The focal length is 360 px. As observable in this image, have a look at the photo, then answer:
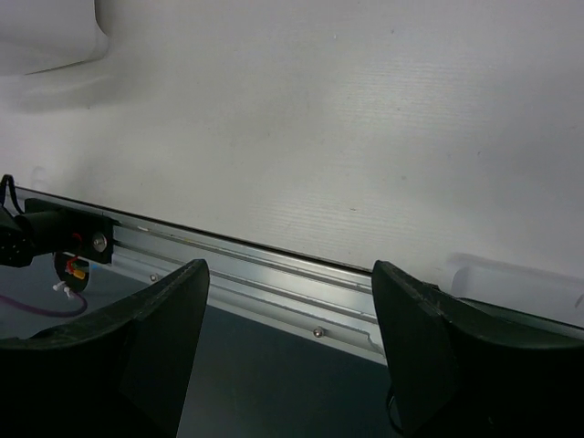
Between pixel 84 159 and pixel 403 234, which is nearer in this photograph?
pixel 403 234

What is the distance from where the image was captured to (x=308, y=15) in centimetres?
34.7

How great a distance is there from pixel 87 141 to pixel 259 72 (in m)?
0.296

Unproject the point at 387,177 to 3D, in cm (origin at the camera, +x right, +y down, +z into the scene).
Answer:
(9.1, -3.8, 33.7)

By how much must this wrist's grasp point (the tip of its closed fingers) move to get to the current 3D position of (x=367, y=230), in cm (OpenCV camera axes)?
(7.8, -0.6, 20.3)

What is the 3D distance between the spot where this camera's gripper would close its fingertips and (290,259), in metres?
0.247

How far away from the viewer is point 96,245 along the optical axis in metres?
0.522

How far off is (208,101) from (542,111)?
0.325 meters

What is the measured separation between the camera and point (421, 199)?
326 millimetres

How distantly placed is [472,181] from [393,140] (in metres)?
0.076

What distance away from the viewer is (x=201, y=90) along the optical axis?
41.4cm

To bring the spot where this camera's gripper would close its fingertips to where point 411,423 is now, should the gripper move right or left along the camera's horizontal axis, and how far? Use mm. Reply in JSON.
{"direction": "right", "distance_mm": 36}

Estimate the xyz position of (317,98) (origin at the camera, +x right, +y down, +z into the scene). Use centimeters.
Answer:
(2.7, -11.8, 35.5)

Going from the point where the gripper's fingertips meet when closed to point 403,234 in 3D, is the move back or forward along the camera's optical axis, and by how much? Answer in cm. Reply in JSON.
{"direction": "forward", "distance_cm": 18.8}

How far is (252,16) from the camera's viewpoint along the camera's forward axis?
37.3 cm

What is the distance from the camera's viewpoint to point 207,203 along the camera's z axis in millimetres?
432

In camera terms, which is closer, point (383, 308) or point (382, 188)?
point (383, 308)

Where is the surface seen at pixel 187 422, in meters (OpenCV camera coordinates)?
(-0.146, 0.290, 0.506)

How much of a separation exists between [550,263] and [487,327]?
0.273 m

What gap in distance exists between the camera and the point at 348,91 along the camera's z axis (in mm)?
341

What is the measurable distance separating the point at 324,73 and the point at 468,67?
0.127m

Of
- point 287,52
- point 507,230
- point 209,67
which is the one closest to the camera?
point 507,230

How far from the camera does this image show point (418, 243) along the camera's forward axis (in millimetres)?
333

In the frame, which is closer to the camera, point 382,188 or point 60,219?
point 382,188

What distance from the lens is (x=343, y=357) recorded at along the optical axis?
38.4 cm

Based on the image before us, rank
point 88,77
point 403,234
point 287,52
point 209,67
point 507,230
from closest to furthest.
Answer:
point 507,230, point 403,234, point 287,52, point 209,67, point 88,77

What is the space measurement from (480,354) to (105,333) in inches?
2.83
